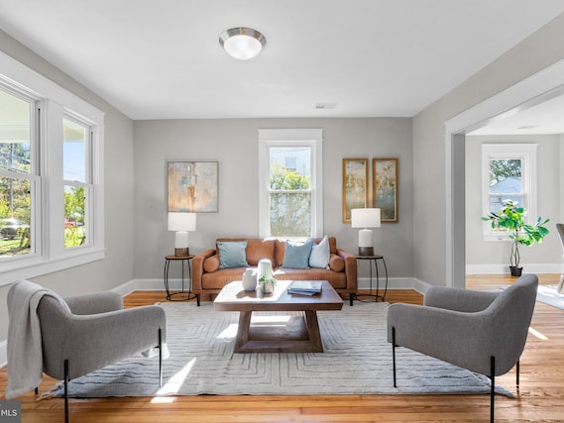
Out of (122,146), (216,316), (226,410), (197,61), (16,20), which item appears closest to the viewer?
(226,410)

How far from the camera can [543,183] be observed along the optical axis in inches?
250

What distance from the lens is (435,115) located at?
14.7 ft

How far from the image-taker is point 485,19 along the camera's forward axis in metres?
2.57

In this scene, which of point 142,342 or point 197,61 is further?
point 197,61

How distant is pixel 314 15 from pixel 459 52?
1.52 m

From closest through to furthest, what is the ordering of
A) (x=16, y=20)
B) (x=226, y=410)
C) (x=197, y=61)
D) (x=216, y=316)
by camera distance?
(x=226, y=410) < (x=16, y=20) < (x=197, y=61) < (x=216, y=316)

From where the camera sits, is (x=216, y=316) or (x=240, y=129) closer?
(x=216, y=316)

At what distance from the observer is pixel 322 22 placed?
2565 mm

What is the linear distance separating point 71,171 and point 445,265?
15.1ft

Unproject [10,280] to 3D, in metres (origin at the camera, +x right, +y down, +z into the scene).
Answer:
(-2.23, 0.57, 2.61)

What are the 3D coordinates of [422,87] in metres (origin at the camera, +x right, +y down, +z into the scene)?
(1.67, -1.48, 3.98)

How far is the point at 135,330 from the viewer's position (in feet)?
6.75

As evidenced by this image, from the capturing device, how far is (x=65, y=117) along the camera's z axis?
3520mm

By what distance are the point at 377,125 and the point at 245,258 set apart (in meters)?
2.89

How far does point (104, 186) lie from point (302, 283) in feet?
9.43

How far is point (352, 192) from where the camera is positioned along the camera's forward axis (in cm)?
515

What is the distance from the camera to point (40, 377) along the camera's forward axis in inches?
70.6

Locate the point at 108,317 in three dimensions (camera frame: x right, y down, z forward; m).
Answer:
(-1.03, 0.63, 1.91)

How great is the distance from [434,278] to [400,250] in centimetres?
76

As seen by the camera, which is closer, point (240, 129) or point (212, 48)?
point (212, 48)

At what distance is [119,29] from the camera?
8.47 ft

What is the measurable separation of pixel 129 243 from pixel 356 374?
3866 millimetres
